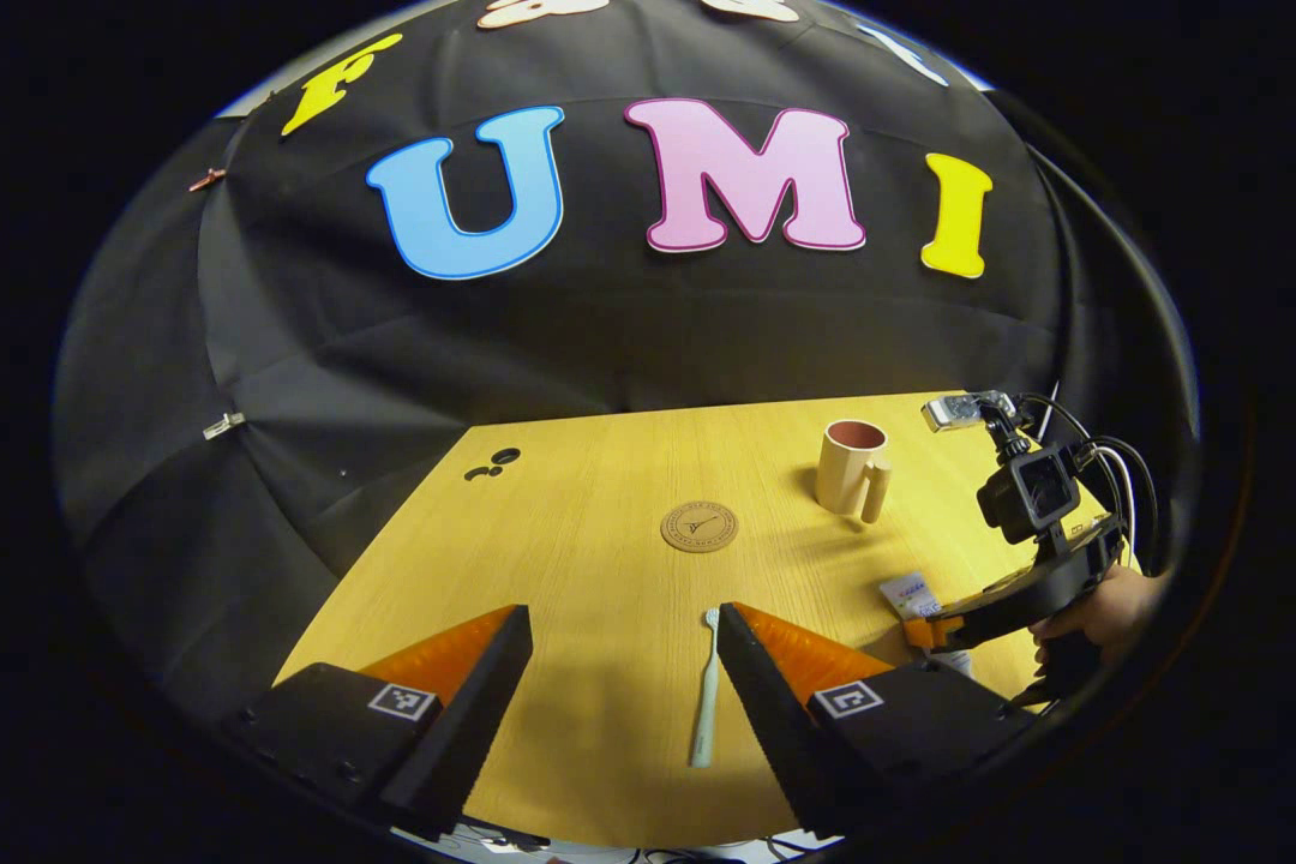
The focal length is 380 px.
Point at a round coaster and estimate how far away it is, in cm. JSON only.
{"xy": [699, 526], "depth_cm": 41.4}
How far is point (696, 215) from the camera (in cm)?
46.7
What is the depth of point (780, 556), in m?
0.353
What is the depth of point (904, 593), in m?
0.264
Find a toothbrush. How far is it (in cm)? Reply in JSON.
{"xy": [707, 690], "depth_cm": 23.0}
